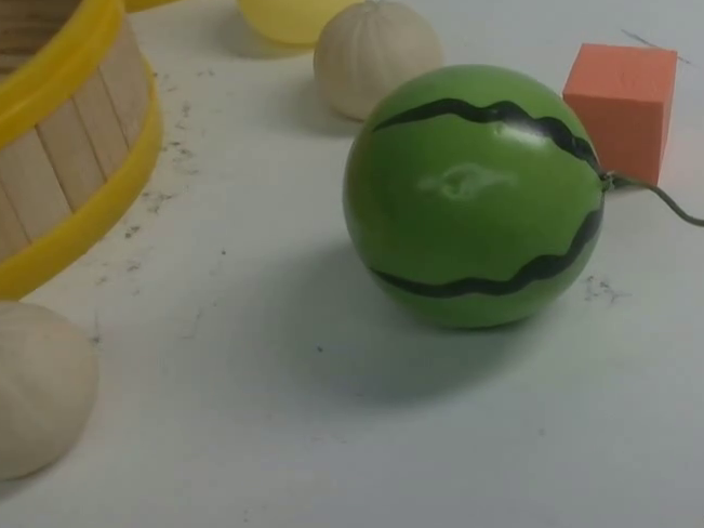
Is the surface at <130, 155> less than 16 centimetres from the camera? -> Nope
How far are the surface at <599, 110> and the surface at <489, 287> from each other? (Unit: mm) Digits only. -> 91
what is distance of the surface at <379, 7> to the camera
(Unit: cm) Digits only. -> 36.8
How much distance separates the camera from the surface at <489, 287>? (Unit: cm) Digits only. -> 25.8
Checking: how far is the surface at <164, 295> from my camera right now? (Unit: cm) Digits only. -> 32.9
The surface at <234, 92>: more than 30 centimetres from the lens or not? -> Yep
